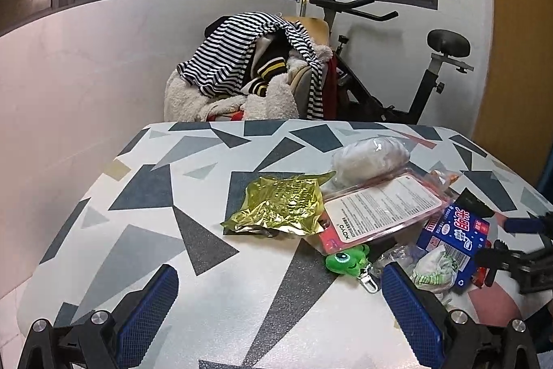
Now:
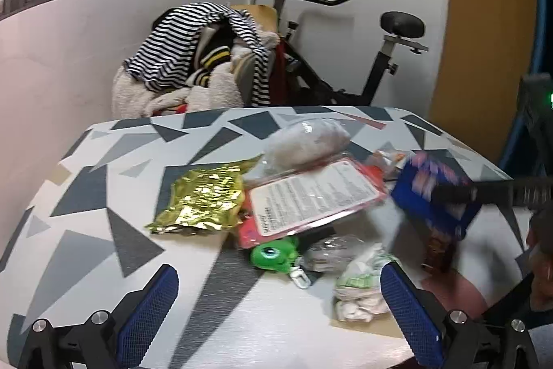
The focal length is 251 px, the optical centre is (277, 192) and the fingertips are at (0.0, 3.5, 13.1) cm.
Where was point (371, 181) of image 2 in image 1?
[434, 192]
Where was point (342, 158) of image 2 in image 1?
[404, 173]
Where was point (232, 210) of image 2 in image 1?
[313, 217]
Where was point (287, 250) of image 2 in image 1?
[358, 256]
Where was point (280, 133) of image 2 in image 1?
[348, 148]
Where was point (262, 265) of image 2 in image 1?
[335, 269]
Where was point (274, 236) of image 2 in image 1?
[354, 243]
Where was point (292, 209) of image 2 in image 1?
[368, 219]
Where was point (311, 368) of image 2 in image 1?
[376, 366]
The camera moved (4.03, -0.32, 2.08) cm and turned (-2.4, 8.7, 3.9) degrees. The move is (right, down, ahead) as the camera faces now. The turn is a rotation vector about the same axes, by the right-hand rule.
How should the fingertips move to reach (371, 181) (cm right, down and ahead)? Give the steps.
Match in image 1: (434, 192)
Lens distortion: too large to triangulate
Depth by eye ≈ 25.9 cm
Right of the camera ≈ 10.3 cm
Down from the camera ≈ -1.2 cm
Offset = (right, down, depth) - fingertips = (10.3, -1.2, 25.9) - (0.0, 3.5, 13.1) = (10.3, -4.7, 12.8) cm
Between the fingers? no
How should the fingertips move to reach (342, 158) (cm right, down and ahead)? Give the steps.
Match in image 1: (404, 173)
Lens distortion: too large to triangulate
Depth by eye ≈ 31.6 cm
Right of the camera ≈ 8.5 cm
Down from the camera ≈ -4.4 cm
Offset = (right, down, depth) - fingertips = (8.5, -4.4, 31.6) - (0.0, 3.5, 13.1) = (8.5, -7.9, 18.5) cm
Between the fingers? no
